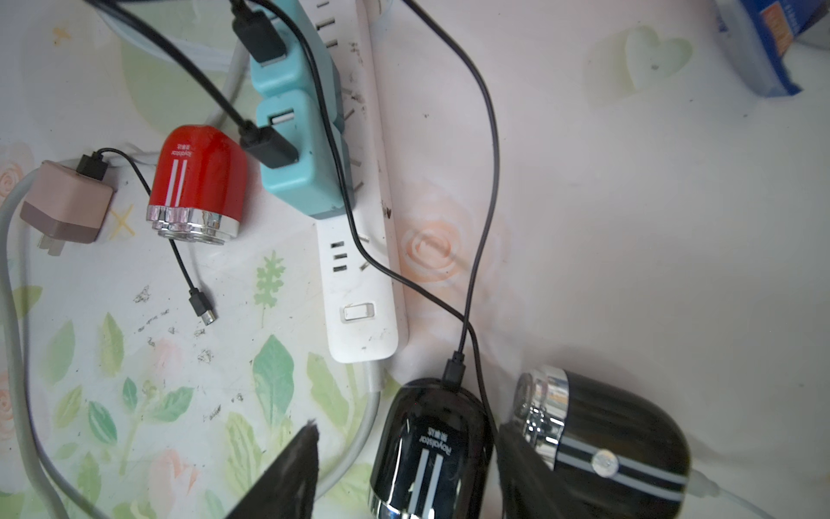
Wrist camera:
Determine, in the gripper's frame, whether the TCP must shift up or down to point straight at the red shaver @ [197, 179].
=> up
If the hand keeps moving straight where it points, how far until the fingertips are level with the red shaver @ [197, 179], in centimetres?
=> 12.2 cm
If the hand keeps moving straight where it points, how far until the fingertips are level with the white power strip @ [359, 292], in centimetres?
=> 7.5 cm
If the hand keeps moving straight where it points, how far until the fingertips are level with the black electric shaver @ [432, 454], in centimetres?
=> 2.5 cm
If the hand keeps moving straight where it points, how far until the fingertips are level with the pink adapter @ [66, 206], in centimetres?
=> 14.9 cm
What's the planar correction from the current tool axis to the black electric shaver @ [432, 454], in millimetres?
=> 11 mm to the right, 47 mm down
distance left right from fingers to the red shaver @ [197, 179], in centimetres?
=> 13.2 cm to the left
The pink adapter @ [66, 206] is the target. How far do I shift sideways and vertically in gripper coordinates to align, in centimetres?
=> 25.6 cm to the left, 3.2 cm up
